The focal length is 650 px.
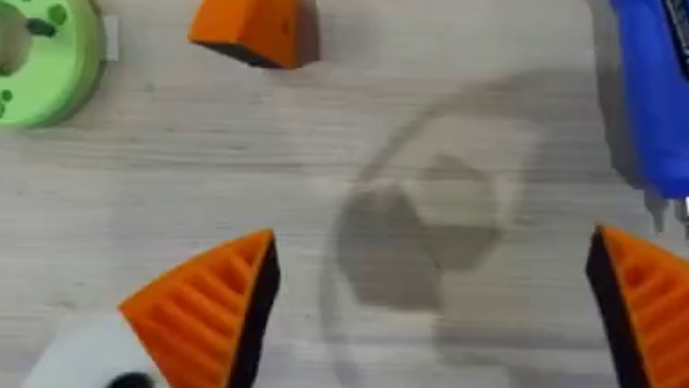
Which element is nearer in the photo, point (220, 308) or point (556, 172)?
point (220, 308)

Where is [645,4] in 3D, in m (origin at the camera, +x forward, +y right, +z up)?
(0.278, 0.133, 0.084)

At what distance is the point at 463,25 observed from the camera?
32.9cm

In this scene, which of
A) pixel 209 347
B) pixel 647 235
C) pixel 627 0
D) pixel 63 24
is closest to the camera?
pixel 209 347

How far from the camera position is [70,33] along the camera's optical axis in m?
0.344

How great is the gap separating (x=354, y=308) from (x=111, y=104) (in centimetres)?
16.8

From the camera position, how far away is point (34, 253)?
0.379 metres

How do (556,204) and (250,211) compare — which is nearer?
(556,204)

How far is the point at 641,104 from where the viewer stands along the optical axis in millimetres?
283

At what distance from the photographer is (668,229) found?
318mm

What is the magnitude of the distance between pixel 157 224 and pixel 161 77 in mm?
78

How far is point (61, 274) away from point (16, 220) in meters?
0.037

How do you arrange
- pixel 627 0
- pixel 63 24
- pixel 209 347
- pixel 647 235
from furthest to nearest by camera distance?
pixel 63 24 > pixel 647 235 > pixel 627 0 > pixel 209 347

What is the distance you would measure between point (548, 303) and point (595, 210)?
54mm

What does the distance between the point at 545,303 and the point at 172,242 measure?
20.2 centimetres

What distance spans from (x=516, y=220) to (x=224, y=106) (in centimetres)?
16.4

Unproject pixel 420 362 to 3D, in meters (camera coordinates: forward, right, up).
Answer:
(0.346, 0.041, -0.090)

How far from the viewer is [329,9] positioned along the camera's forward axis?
341mm

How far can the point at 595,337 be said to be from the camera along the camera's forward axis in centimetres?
32.8

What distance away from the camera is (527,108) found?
326 millimetres

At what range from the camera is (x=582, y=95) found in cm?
32.1

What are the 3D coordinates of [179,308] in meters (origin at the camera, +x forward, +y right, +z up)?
(0.183, -0.044, -0.031)

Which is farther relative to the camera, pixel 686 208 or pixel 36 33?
pixel 36 33
